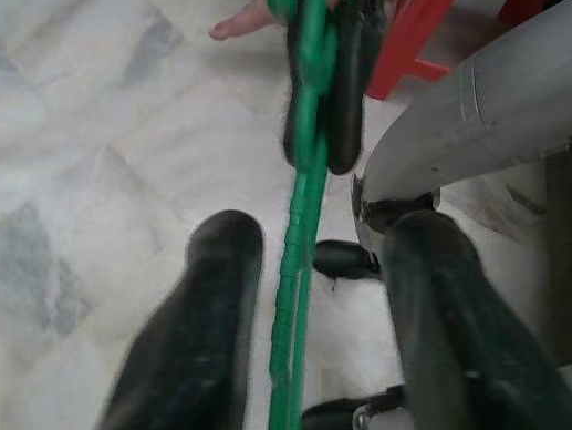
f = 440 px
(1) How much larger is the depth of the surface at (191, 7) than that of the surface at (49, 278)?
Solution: 22.1 cm.
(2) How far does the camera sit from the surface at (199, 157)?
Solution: 88.2 cm.
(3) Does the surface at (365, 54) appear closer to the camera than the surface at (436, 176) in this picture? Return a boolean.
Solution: True
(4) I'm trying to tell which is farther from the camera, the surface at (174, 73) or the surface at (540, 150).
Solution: The surface at (174, 73).
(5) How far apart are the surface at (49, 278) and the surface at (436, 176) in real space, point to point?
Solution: 68.2 cm.
